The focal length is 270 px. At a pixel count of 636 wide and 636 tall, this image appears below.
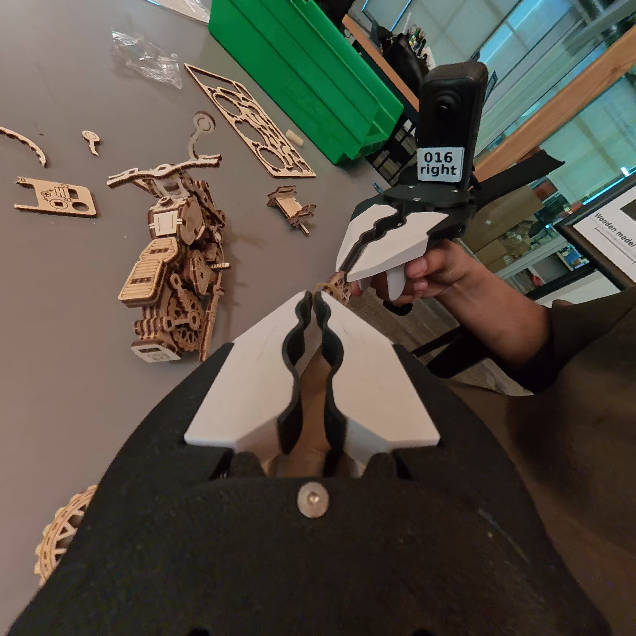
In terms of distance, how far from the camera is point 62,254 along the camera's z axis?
13.9 centimetres

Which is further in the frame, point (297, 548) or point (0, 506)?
point (0, 506)

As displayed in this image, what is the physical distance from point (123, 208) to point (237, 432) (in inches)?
7.10

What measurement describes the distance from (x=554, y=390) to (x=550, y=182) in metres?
6.544

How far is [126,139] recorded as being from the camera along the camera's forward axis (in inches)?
7.94

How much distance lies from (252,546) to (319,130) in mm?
488

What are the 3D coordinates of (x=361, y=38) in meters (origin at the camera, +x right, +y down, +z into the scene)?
(0.203, -1.298, 1.241)

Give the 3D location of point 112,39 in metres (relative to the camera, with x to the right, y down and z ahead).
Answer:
(-0.194, -0.262, 0.251)

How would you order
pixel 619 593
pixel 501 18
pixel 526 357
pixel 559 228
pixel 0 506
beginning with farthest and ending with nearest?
pixel 501 18
pixel 559 228
pixel 526 357
pixel 619 593
pixel 0 506

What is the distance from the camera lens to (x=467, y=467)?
59 millimetres

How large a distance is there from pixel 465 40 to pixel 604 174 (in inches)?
132.12

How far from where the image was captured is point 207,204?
0.167 meters

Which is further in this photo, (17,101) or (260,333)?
(17,101)

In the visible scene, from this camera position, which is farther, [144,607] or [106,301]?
[106,301]

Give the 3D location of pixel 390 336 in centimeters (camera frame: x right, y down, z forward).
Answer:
(43.7, 11.1, 161.8)

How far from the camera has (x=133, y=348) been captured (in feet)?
0.377

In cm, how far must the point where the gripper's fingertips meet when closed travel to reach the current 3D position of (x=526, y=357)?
29.3

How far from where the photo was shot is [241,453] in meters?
0.060

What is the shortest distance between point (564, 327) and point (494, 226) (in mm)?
4301

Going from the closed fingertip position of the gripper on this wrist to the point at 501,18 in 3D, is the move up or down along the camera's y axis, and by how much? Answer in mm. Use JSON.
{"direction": "up", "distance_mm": 4937}

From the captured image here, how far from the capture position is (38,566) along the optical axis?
0.287ft

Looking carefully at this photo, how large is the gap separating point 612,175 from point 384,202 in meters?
6.754

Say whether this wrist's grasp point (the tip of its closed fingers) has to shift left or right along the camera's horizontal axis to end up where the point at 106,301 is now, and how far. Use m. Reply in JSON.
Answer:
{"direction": "left", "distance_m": 0.111}

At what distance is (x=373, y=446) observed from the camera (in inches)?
2.60

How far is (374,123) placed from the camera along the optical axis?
0.529 meters

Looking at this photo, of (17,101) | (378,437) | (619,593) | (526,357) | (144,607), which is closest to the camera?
(144,607)

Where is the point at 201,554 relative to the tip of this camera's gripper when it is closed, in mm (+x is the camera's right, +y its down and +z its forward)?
(-19, 53, -109)
